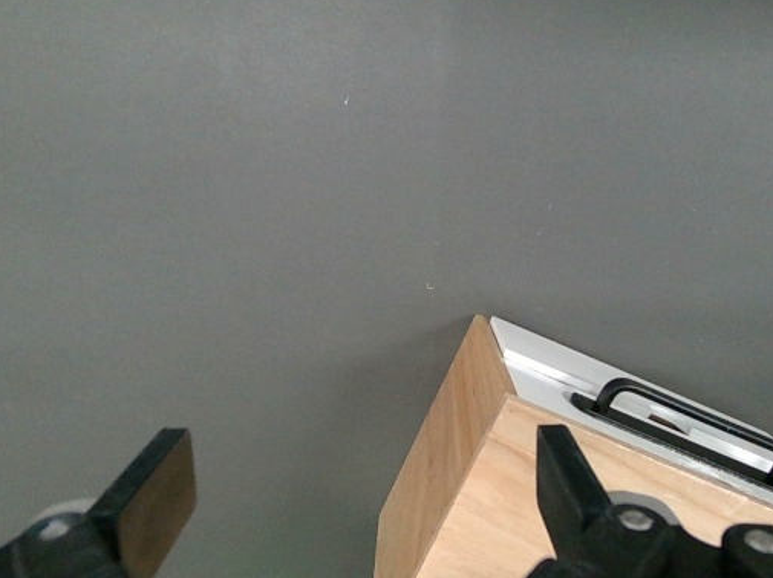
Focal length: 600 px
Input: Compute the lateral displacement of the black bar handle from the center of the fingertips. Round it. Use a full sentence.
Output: The left/right displacement of the black bar handle relative to the tool tip is 18 centimeters right.
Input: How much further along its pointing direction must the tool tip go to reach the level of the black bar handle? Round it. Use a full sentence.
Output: Depth-wise, along the approach, the black bar handle lies in front of the fingers by 30 centimeters.
